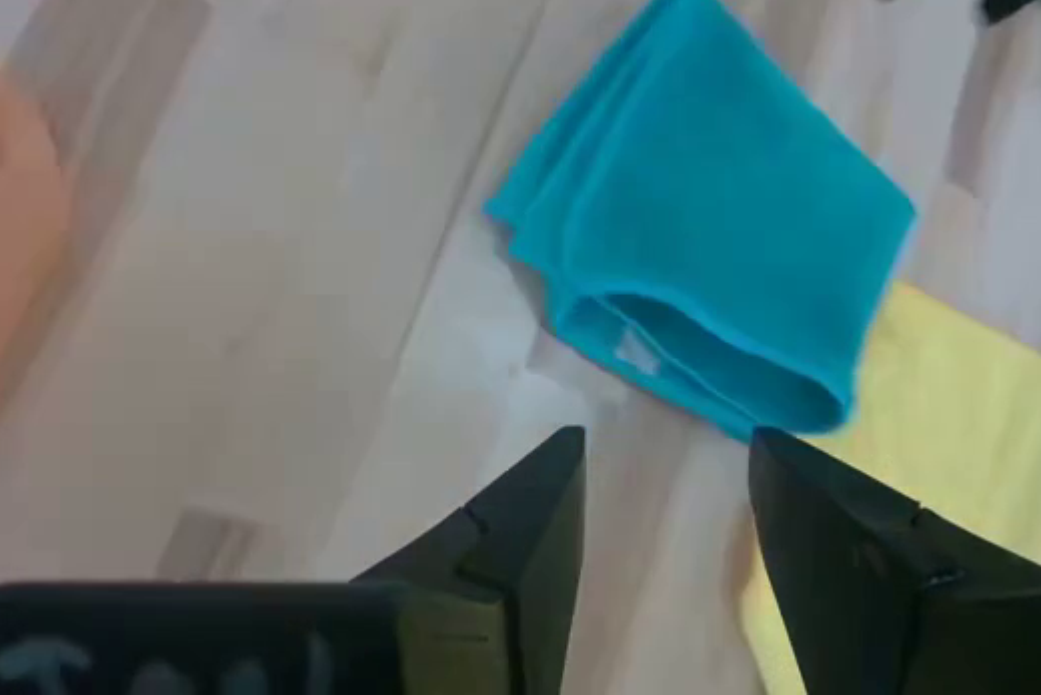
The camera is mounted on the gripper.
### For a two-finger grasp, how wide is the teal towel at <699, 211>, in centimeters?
Something like 15.7 centimeters.

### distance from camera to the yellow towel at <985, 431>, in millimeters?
The depth is 353 millimeters.

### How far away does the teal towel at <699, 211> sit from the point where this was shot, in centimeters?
Roughly 26.3 centimeters.

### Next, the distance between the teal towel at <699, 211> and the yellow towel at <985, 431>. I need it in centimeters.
Somewhere around 21.8 centimeters.

